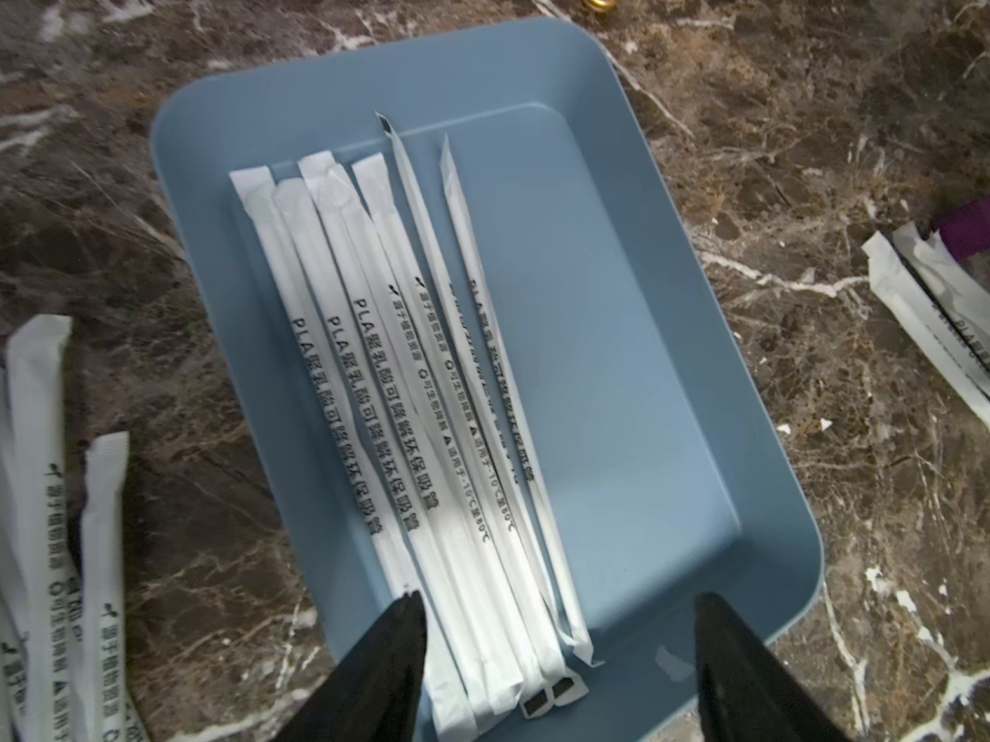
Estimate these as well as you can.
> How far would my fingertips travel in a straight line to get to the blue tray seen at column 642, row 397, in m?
0.137 m
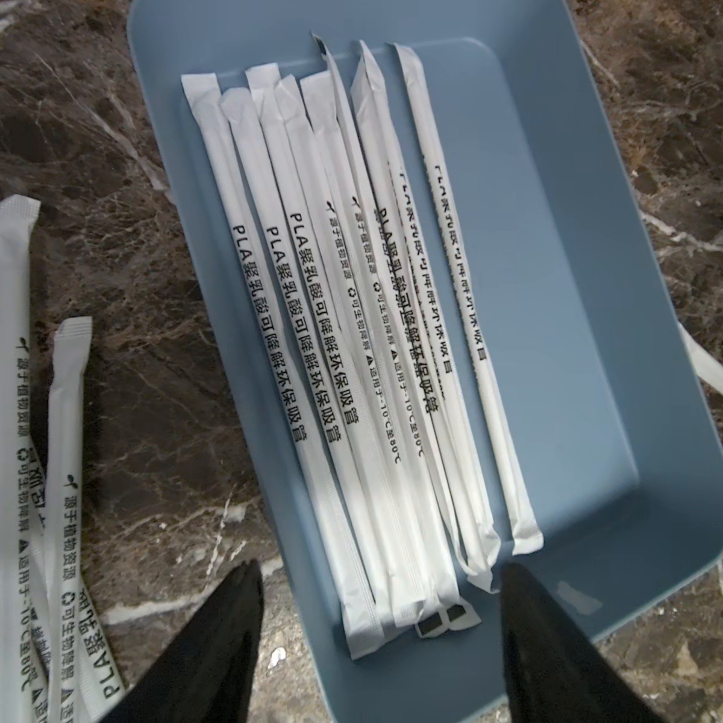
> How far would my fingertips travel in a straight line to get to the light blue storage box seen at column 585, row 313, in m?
0.178 m
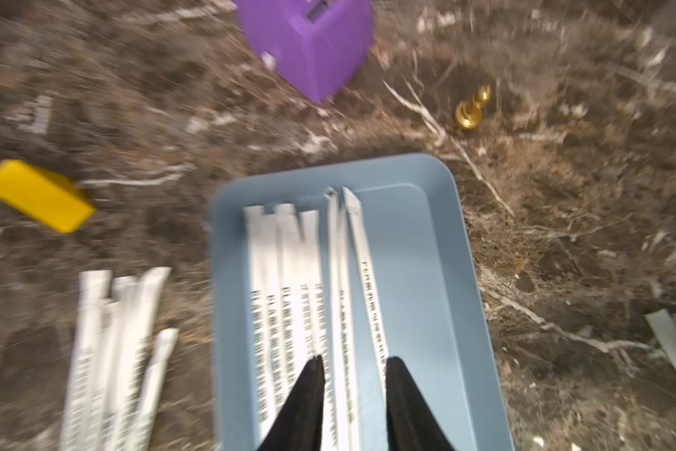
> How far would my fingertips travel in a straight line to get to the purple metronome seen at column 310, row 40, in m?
0.208 m
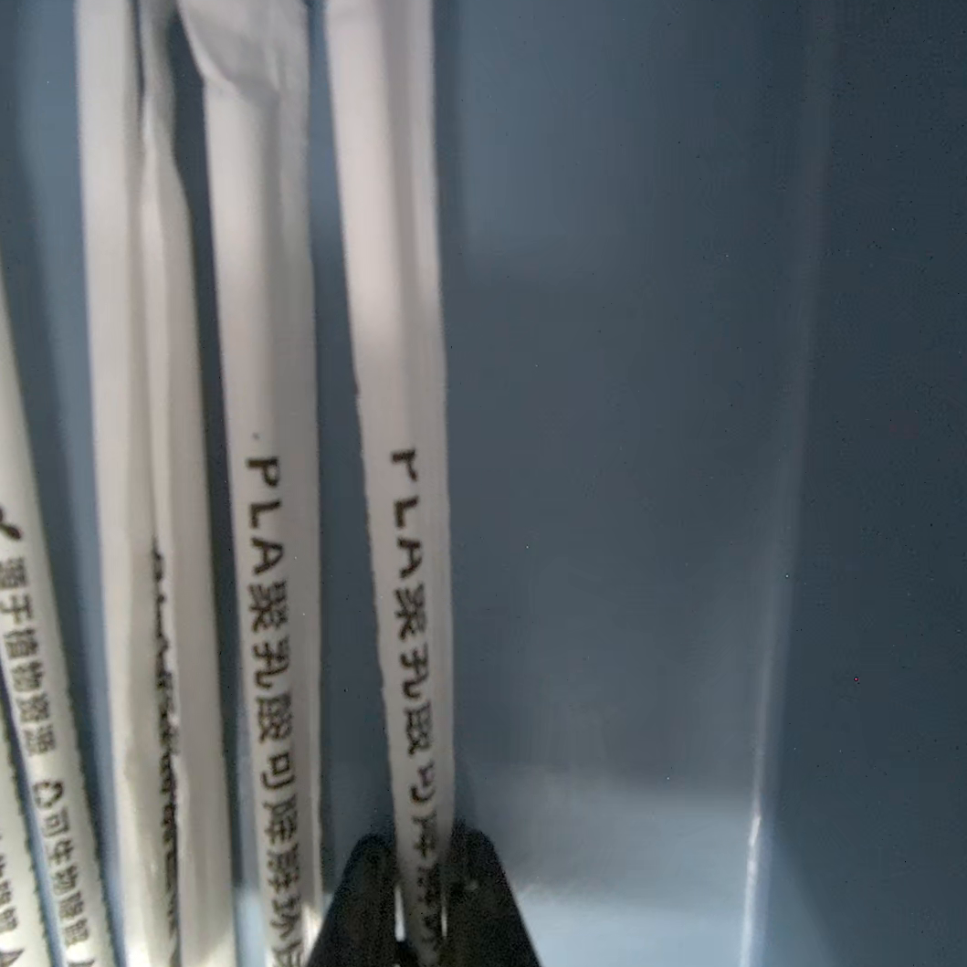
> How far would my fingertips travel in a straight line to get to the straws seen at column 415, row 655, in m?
0.033 m
